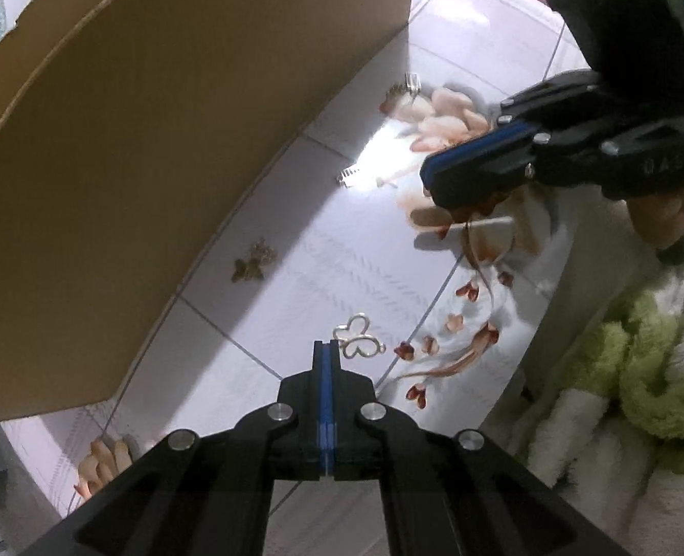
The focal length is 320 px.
- table pixel: (323, 265)
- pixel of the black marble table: No black marble table visible
